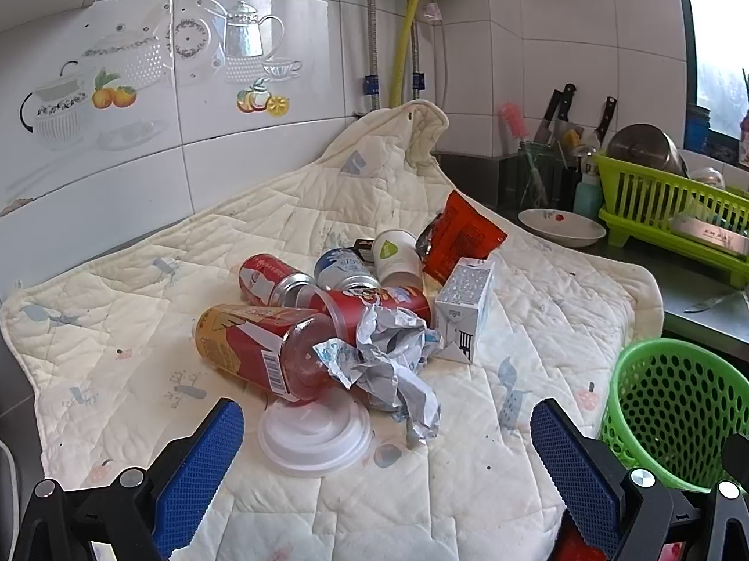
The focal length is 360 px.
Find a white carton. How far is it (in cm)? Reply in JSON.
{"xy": [463, 296], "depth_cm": 32.1}
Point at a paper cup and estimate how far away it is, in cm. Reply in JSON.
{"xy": [399, 268], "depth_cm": 40.6}
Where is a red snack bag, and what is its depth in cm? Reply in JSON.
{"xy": [460, 234], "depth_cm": 39.7}
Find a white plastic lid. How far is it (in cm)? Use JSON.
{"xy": [318, 438], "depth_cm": 25.0}
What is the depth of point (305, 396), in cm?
26.7
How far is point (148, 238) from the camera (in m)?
0.380
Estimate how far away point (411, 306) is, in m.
0.340
